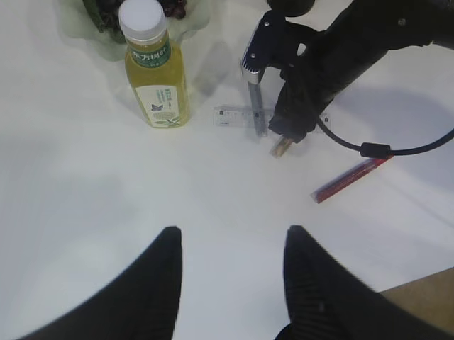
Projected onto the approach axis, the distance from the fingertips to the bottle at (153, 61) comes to 25.7 centimetres.
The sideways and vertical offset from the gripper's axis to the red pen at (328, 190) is 13.2 centimetres right and 13.7 centimetres down.
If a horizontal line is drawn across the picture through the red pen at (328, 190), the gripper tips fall below it.
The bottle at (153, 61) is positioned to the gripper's left.
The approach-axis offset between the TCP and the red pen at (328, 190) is 32.3 centimetres.
